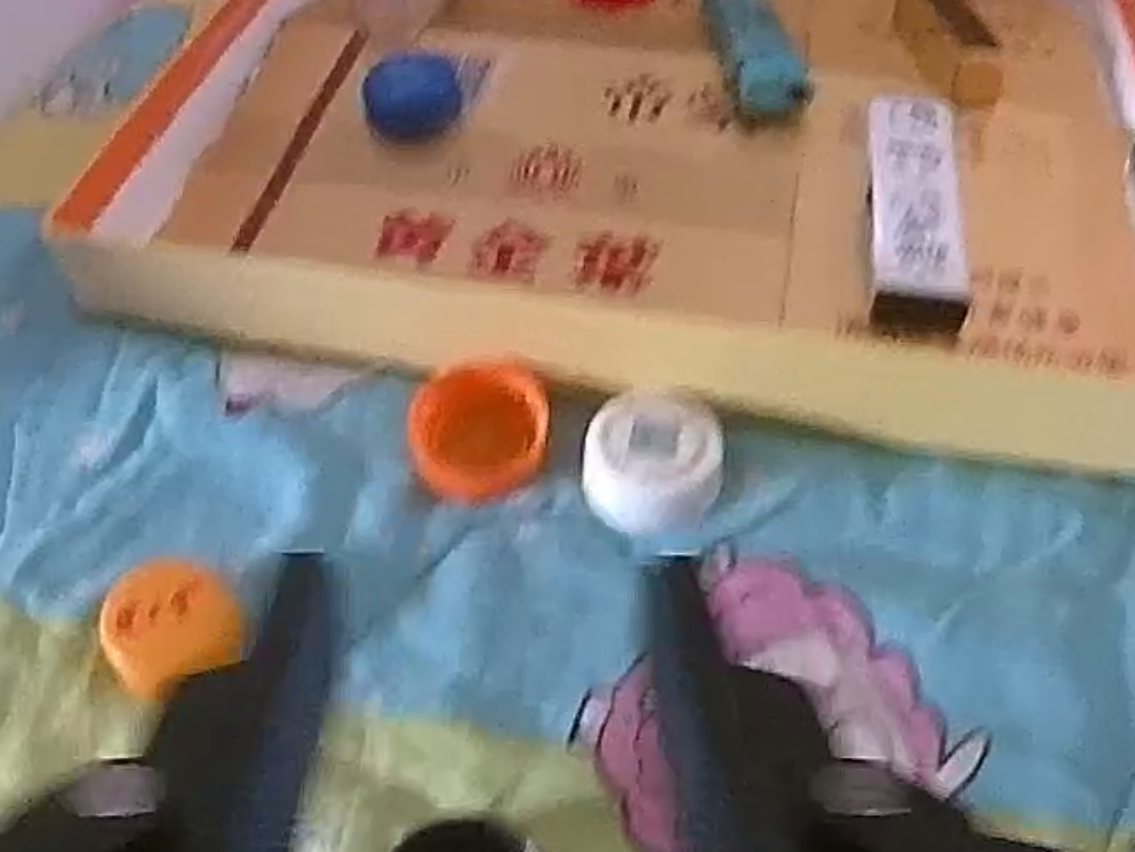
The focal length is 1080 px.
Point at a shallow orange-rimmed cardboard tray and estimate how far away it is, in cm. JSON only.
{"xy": [604, 338], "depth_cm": 23.4}
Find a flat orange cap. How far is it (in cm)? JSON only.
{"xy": [171, 625], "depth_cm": 20.9}
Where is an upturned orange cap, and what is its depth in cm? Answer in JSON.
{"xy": [477, 428], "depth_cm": 24.7}
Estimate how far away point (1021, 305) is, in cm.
25.9
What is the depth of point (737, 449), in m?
0.24
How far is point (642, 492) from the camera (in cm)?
22.0
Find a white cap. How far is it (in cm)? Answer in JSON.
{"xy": [654, 452], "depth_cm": 22.5}
